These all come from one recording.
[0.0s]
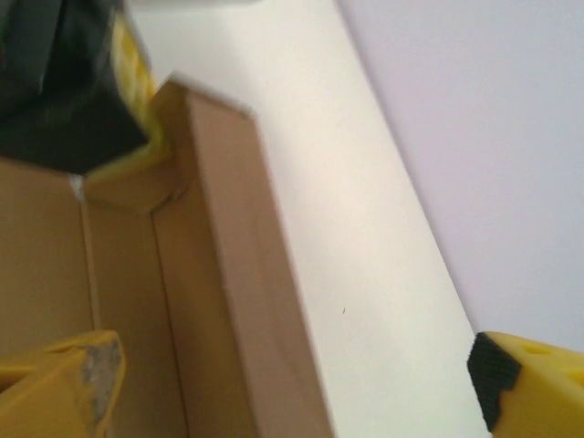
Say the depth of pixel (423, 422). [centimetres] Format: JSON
{"result_cm": 41.8}
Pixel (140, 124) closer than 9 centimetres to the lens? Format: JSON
{"result": false}
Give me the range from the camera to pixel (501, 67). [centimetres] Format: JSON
{"result_cm": 38.9}
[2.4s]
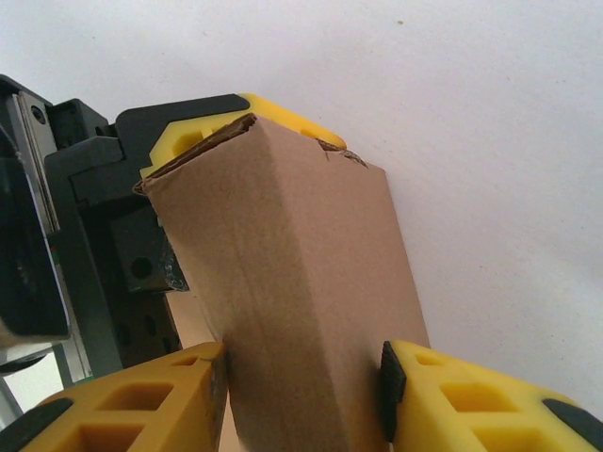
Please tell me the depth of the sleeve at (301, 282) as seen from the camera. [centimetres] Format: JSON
{"result_cm": 7.8}
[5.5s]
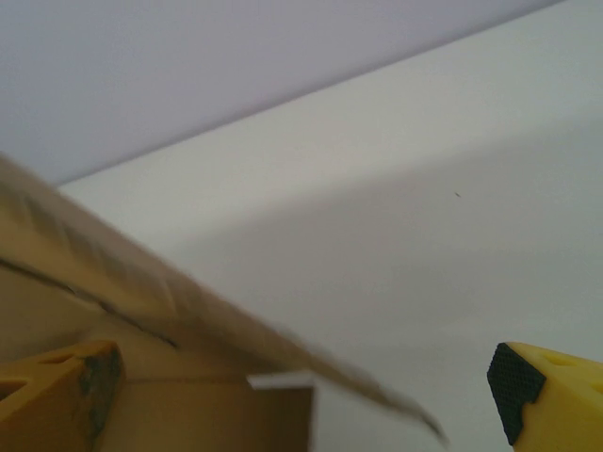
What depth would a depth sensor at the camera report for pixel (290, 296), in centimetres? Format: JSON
{"result_cm": 33.0}
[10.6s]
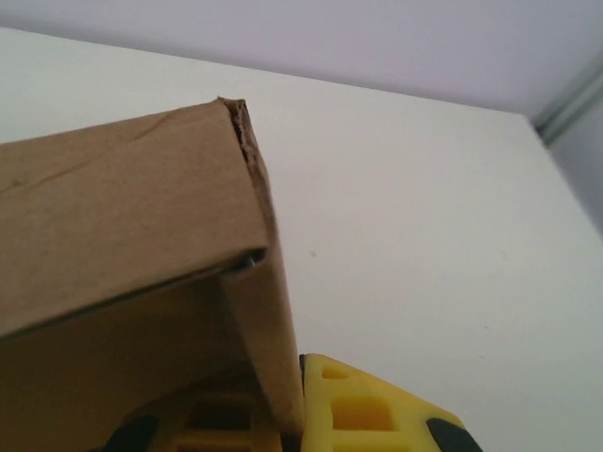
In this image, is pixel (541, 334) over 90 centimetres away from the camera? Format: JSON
{"result": false}
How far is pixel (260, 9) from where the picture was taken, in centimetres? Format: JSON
{"result_cm": 39.8}
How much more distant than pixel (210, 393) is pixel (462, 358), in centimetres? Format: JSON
{"result_cm": 24.0}
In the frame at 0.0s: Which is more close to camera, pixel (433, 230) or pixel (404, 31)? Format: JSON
{"result": "pixel (404, 31)"}
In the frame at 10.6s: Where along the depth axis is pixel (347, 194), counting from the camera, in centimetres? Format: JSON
{"result_cm": 37.7}
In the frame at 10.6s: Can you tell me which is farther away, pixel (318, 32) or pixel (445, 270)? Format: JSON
{"result": "pixel (318, 32)"}
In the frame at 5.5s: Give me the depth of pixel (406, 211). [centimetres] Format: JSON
{"result_cm": 33.0}
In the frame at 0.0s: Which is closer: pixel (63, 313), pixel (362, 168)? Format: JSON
{"result": "pixel (63, 313)"}
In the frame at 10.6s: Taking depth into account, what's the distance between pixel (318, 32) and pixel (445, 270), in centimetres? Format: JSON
{"result_cm": 28.2}
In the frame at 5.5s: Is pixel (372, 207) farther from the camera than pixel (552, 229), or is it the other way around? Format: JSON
{"result": "pixel (372, 207)"}
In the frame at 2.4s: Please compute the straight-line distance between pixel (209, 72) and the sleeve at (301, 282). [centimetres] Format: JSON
{"result_cm": 18.0}
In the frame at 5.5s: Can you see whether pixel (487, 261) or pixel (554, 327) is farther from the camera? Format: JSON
{"result": "pixel (487, 261)"}
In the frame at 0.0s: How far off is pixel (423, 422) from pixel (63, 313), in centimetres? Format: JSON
{"result_cm": 40.7}
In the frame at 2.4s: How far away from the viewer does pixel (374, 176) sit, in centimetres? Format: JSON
{"result_cm": 15.0}
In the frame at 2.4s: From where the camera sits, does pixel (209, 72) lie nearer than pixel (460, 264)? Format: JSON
{"result": false}
